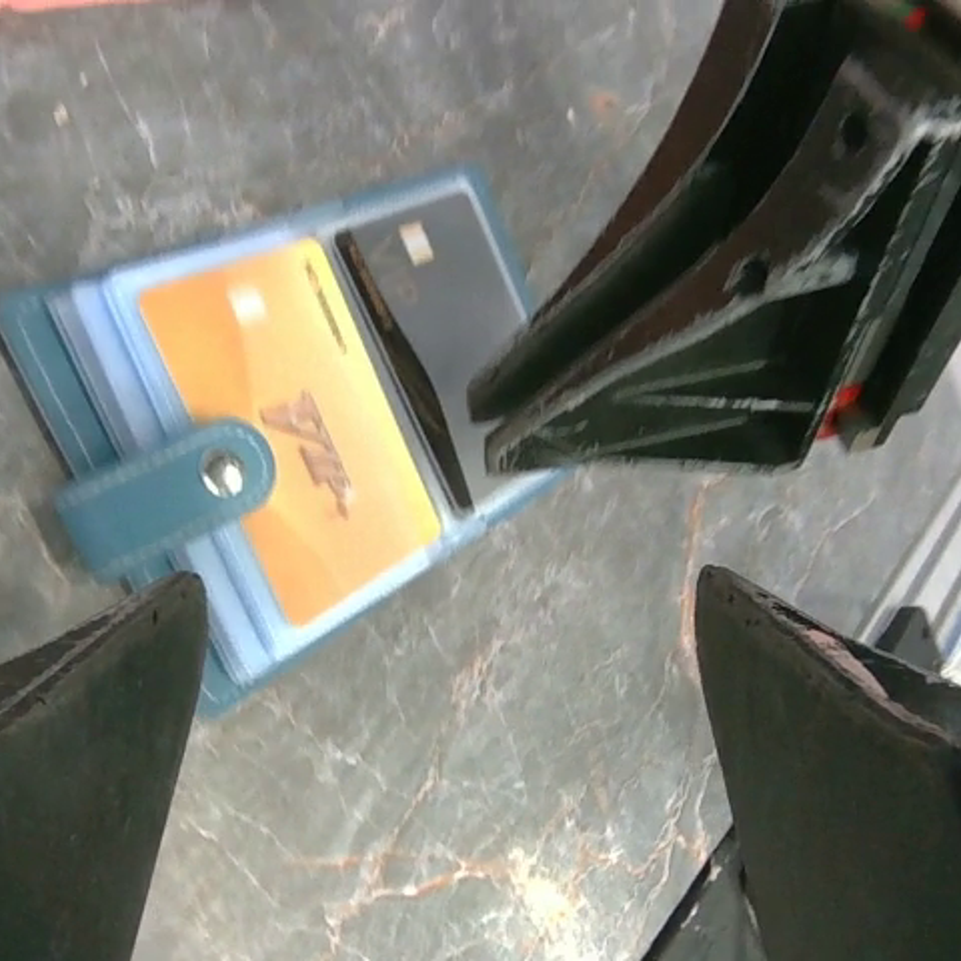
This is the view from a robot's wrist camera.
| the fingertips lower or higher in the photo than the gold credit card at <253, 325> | lower |
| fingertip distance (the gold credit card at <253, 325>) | 9 cm |
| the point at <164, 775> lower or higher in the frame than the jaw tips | lower |
